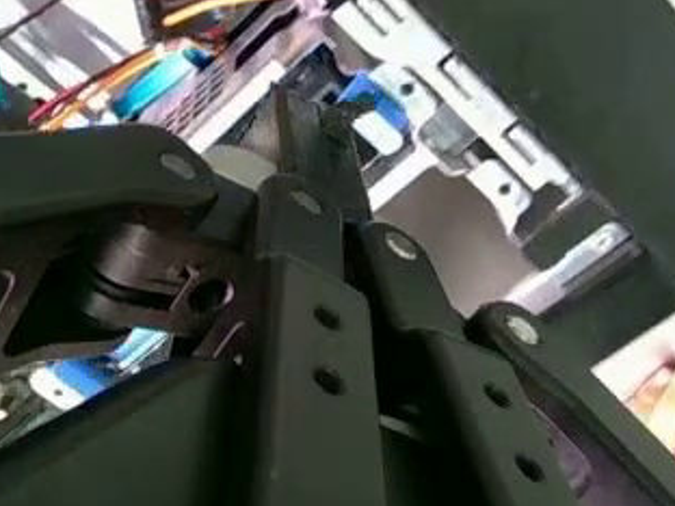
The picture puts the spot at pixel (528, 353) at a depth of 11.8 cm.
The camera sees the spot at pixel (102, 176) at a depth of 10.0 cm.
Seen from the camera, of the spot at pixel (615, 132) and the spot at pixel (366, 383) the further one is the spot at pixel (615, 132).
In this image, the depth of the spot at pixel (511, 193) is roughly 20.9 cm.
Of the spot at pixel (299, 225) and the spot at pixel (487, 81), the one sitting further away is the spot at pixel (487, 81).
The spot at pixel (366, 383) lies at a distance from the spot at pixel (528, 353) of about 3.7 cm.
